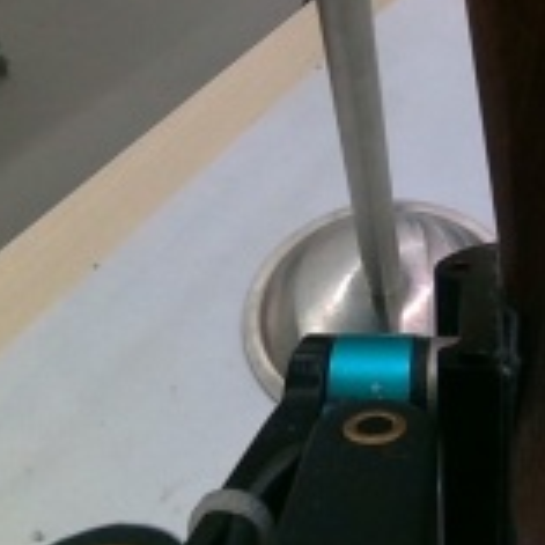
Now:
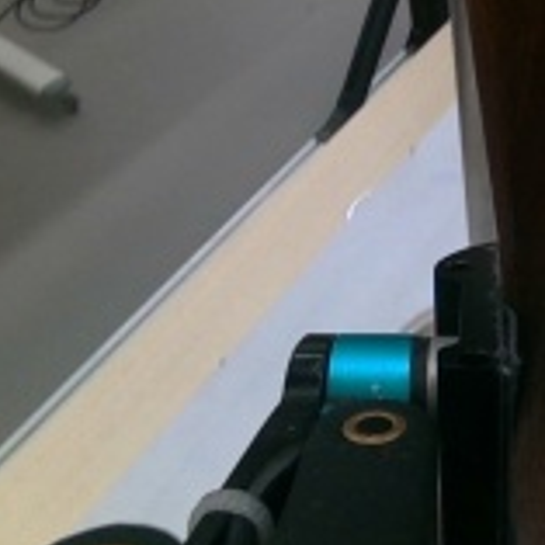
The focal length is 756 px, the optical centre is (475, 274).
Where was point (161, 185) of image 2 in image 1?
[90, 151]
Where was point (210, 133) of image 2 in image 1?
[144, 100]
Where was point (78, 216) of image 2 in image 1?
[0, 180]
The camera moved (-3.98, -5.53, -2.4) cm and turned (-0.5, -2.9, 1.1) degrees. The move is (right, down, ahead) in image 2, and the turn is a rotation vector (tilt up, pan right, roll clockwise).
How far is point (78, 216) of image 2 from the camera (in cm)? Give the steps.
Match in image 1: (0, 180)
Lens distortion: too large to triangulate
Estimated depth ≈ 137.5 cm
